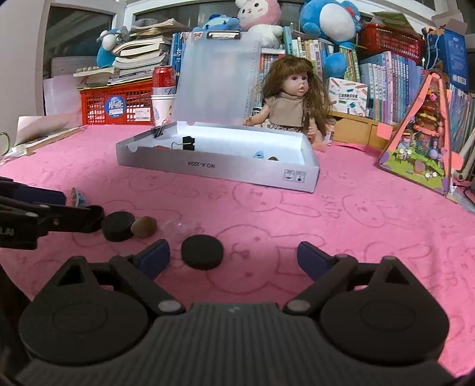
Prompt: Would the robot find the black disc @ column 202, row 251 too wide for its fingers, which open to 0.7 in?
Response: yes

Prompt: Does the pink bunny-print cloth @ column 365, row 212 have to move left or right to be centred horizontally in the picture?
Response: left

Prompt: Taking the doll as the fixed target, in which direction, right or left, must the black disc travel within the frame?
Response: right

